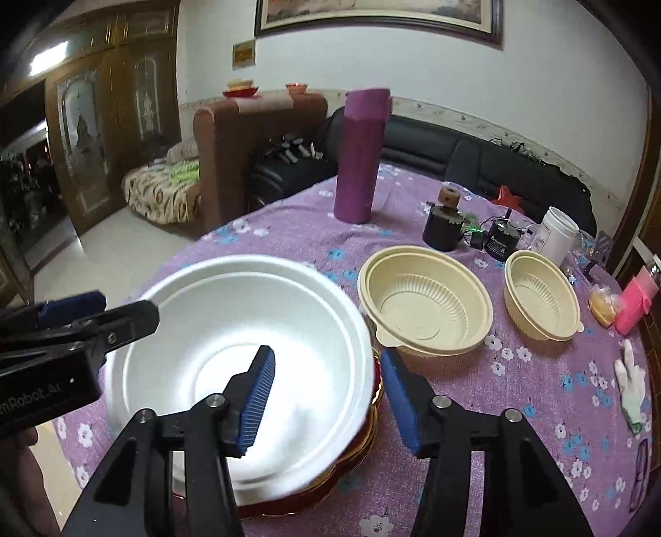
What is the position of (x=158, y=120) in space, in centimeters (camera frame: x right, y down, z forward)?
(-196.2, -192.6, 200.3)

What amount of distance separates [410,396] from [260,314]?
0.398ft

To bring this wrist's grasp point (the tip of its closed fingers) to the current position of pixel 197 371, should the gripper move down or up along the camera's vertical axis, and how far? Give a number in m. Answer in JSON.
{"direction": "down", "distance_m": 0.024}

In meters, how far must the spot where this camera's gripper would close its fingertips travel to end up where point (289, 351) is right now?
0.047

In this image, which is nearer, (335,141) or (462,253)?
(462,253)

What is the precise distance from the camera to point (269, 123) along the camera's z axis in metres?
1.189

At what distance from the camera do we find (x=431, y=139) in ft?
3.880

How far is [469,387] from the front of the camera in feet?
0.679

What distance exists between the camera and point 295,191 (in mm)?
1232

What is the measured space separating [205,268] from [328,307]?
8.9 centimetres

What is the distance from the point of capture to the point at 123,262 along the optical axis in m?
1.425

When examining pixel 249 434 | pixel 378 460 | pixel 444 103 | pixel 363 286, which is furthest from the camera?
pixel 444 103

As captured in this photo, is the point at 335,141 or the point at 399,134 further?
the point at 335,141

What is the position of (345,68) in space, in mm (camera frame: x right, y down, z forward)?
(133, -1532, 1307)

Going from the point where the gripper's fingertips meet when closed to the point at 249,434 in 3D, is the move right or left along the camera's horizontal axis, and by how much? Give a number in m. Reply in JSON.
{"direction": "left", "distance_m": 0.027}

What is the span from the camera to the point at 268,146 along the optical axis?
126.2 cm

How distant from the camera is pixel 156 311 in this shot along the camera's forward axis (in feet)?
0.378

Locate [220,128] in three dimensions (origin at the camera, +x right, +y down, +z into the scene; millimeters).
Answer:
(-504, -745, 964)

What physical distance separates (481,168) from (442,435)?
1487 millimetres

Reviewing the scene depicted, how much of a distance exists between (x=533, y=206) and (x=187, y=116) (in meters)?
3.495

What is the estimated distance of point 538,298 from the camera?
287 millimetres

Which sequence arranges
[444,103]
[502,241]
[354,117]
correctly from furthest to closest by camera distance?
1. [444,103]
2. [502,241]
3. [354,117]

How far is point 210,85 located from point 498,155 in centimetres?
270.7

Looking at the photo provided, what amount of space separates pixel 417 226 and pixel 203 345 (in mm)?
382

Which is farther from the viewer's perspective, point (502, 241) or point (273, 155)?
point (273, 155)

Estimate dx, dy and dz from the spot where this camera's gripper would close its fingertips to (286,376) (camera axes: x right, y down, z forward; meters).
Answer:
(-0.028, 0.024, 0.031)

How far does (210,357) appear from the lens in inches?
6.53
